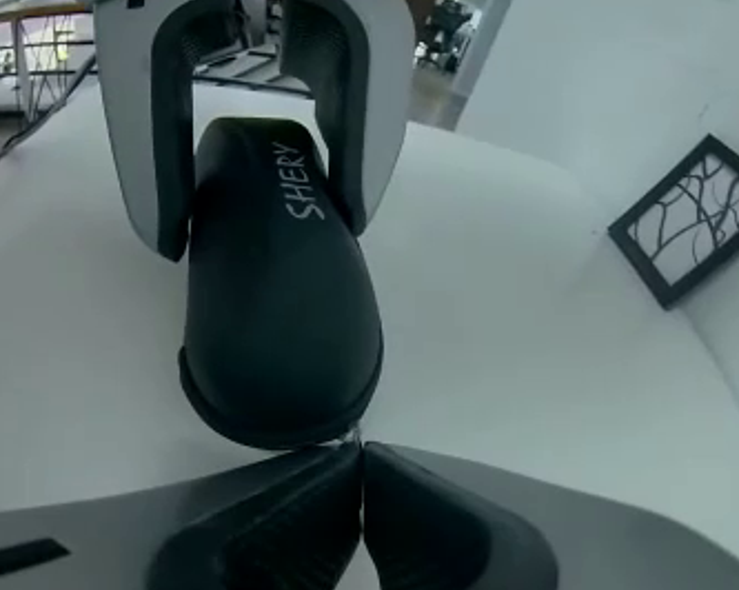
Estimate the distance from the camera to the spot at pixel 296,176. [inches] Return JSON.
Answer:
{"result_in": 4.5}
Estimate how far from the lens the spot at pixel 96,242 is. [inches] Return JSON.
Answer:
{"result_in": 5.6}
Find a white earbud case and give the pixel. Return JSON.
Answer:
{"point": null}
Give a pixel on the case, and its distance along the optical axis in inches. Return JSON.
Answer:
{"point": [280, 311], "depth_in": 3.5}
